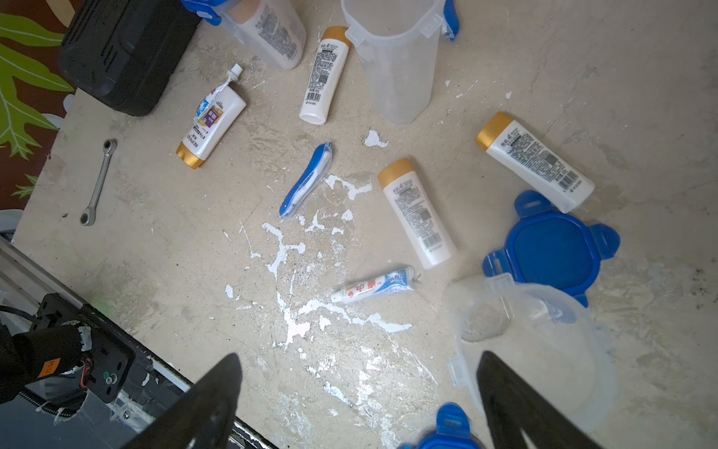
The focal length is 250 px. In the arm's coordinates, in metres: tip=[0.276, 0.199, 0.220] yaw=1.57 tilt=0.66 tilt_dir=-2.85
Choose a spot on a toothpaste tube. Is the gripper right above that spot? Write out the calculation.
Toothpaste tube: at (395, 283)
Going straight down, the gripper lands at: (396, 300)
Gap right in the picture ~ 0.000 m
Gap up in the picture ~ 0.019 m
Picture right, in the arm's axes = (cos(yaw), sin(yaw)) = (cos(1.57), sin(1.57)) = (0.001, 1.000)
Picture up, in the arm's axes = (-sin(yaw), cos(yaw)) = (-1.000, 0.001)
Move = gap right * picture right + gap up * picture up = 0.000 * (0.001, 1.000) + 0.019 * (-1.000, 0.001) = (-0.019, 0.000) m
Goal = tip + move = (0.276, 0.199) + (-0.019, 0.000) = (0.257, 0.199) m
Distance to move = sqrt((-0.019)**2 + 0.000**2) = 0.019 m
Lined up (within 0.02 m)? 0.019 < 0.02, so yes
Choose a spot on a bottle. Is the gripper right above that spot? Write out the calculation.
Bottle: at (505, 139)
Going straight down, the gripper lands at: (396, 300)
Gap right in the picture ~ 0.119 m
Gap up in the picture ~ 0.162 m
Picture right, in the arm's axes = (cos(yaw), sin(yaw)) = (cos(1.57), sin(1.57)) = (0.001, 1.000)
Picture up, in the arm's axes = (-sin(yaw), cos(yaw)) = (-1.000, 0.001)
Move = gap right * picture right + gap up * picture up = 0.119 * (0.001, 1.000) + 0.162 * (-1.000, 0.001) = (-0.162, 0.119) m
Goal = tip + move = (0.276, 0.199) + (-0.162, 0.119) = (0.114, 0.318) m
Distance to move = sqrt((-0.162)**2 + 0.119**2) = 0.201 m
Lined up (within 0.02 m)? 0.201 >= 0.02, so no
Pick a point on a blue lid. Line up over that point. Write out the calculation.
Blue lid: at (554, 251)
Going straight down, the gripper lands at: (396, 300)
Gap right in the picture ~ 0.165 m
Gap up in the picture ~ 0.052 m
Picture right, in the arm's axes = (cos(yaw), sin(yaw)) = (cos(1.57), sin(1.57)) = (0.001, 1.000)
Picture up, in the arm's axes = (-sin(yaw), cos(yaw)) = (-1.000, 0.001)
Move = gap right * picture right + gap up * picture up = 0.165 * (0.001, 1.000) + 0.052 * (-1.000, 0.001) = (-0.052, 0.165) m
Goal = tip + move = (0.276, 0.199) + (-0.052, 0.165) = (0.224, 0.364) m
Distance to move = sqrt((-0.052)**2 + 0.165**2) = 0.173 m
Lined up before the move (within 0.02 m)? 0.173 >= 0.02, so no
